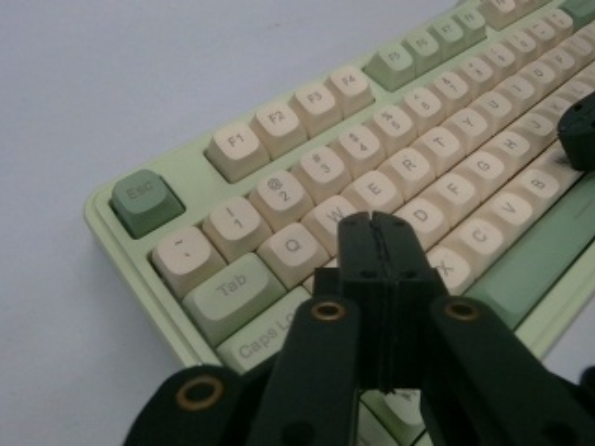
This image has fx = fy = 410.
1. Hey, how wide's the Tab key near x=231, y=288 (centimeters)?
1.7 centimeters
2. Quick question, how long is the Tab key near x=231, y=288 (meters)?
0.026 meters
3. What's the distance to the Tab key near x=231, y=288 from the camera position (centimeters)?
12.2 centimeters
